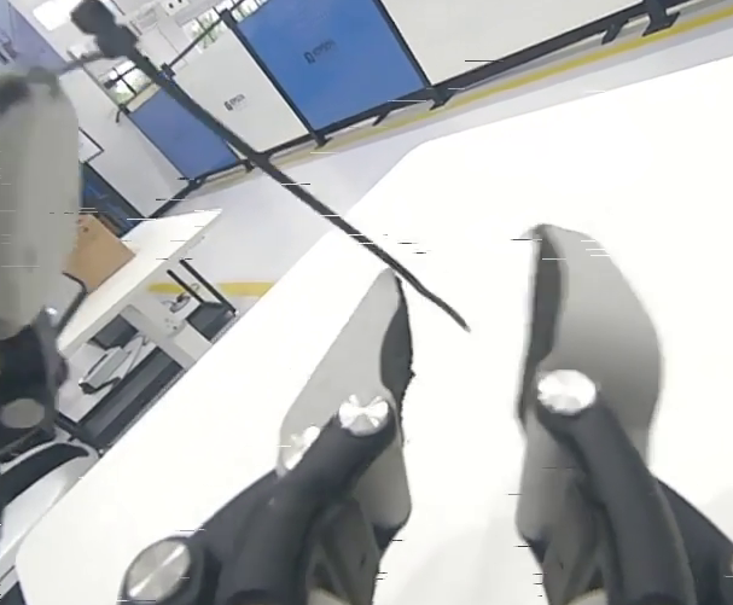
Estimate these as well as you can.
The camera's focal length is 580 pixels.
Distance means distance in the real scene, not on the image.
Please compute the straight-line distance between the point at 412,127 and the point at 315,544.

about 122.1 in

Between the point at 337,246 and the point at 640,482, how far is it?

about 21.1 in

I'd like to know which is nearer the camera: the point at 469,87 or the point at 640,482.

the point at 640,482

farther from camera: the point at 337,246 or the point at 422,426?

the point at 337,246

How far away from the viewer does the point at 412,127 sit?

about 117.8 in

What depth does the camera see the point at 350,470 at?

about 3.2 in

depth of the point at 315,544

about 2.9 in

